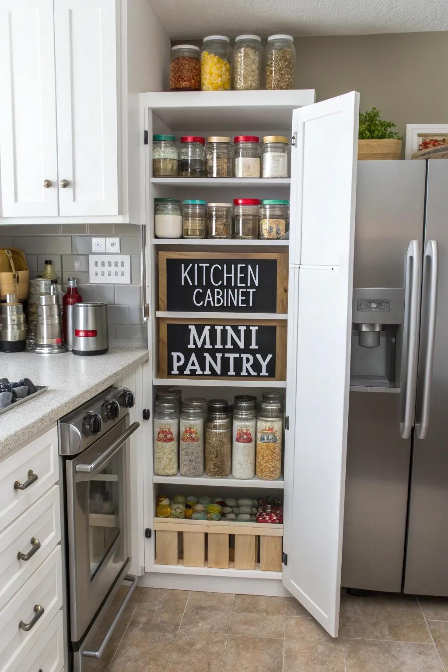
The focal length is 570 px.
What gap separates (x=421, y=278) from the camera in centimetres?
216

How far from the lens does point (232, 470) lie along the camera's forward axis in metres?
2.47

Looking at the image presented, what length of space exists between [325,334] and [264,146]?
0.82m

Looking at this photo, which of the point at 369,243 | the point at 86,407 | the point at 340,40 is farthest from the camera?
the point at 340,40

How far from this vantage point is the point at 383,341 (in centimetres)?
227

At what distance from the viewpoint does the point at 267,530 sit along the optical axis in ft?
7.83

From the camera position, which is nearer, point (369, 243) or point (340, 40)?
point (369, 243)

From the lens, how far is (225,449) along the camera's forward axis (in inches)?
95.7

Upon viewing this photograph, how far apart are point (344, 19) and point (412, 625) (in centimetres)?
250

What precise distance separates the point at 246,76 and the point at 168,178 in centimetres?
51

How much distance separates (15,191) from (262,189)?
106 cm

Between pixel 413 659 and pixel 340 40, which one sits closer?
pixel 413 659

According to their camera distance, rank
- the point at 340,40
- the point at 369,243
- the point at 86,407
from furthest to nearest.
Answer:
1. the point at 340,40
2. the point at 369,243
3. the point at 86,407

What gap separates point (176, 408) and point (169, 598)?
2.61 feet

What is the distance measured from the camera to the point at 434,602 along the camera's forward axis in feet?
7.86

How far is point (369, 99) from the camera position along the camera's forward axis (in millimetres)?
2652

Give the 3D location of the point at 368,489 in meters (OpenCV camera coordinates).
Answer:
(0.58, 0.62, 2.30)

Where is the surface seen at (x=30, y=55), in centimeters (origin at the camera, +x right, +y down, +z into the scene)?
(-72, -105, 214)

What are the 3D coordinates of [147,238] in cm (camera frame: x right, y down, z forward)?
(-31, -40, 234)

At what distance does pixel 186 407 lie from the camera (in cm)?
246

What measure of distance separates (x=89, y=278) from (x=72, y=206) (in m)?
0.47

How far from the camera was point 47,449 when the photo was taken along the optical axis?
155cm
